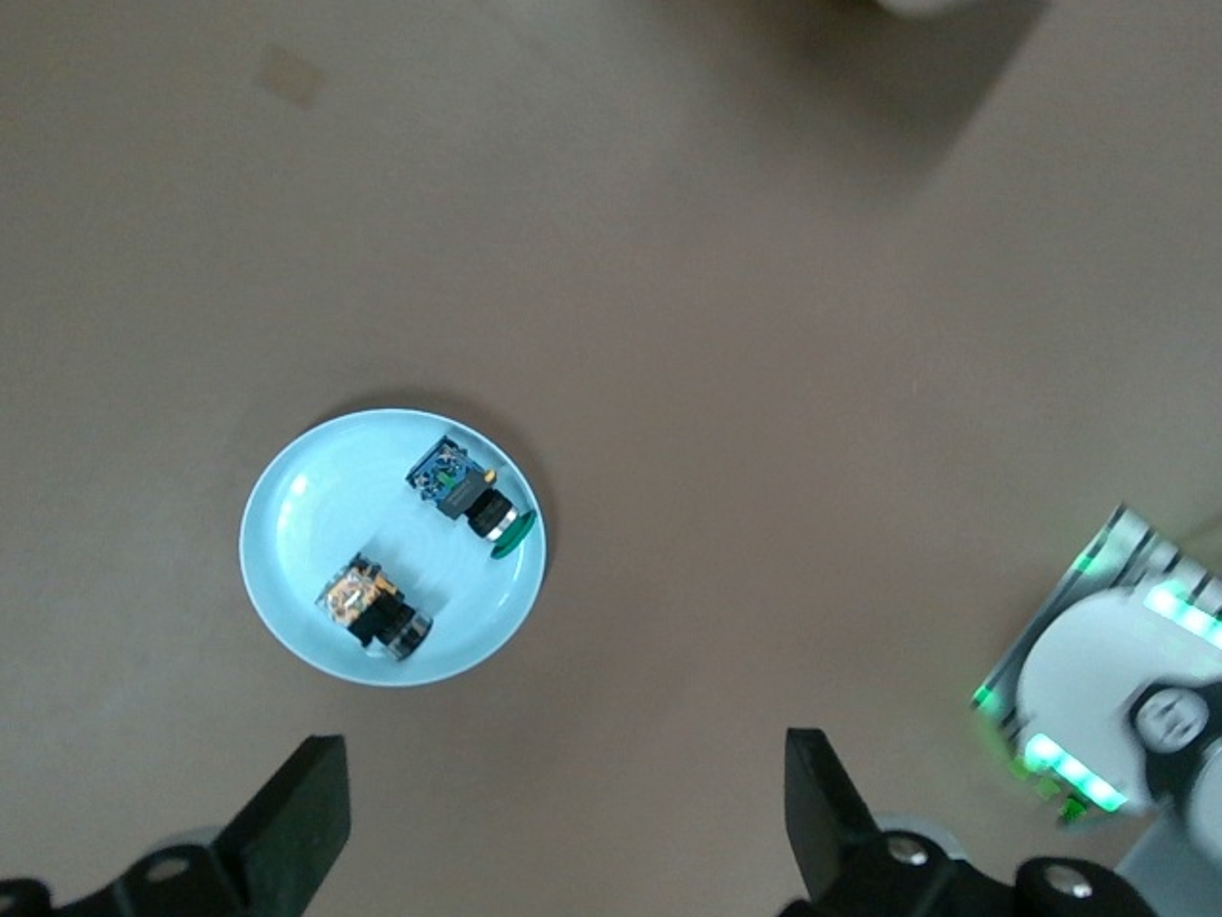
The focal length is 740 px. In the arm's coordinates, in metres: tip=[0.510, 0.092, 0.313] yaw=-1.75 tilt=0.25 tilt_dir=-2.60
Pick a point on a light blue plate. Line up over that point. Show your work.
Light blue plate: at (333, 497)
Spot straight below the gripper: (516, 430)
Error right in the image ≈ -0.116 m
Error up in the image ≈ -0.036 m
Image right, in the arm's axes = (cos(yaw), sin(yaw)) = (cos(-1.75), sin(-1.75)) = (-0.178, -0.984)
Image up, in the arm's axes = (-sin(yaw), cos(yaw)) = (0.984, -0.178)
Move = error right × image right + error up × image up = -0.116 × (-0.178, -0.984) + (-0.036) × (0.984, -0.178) = (-0.015, 0.121) m
New position = tip + move = (0.510, 0.092) + (-0.015, 0.121) = (0.495, 0.213) m
Distance to move = √((-0.015)² + 0.121²) = 0.122 m
Lined up before moving (within 0.02 m)? 0.122 ≥ 0.02, so no
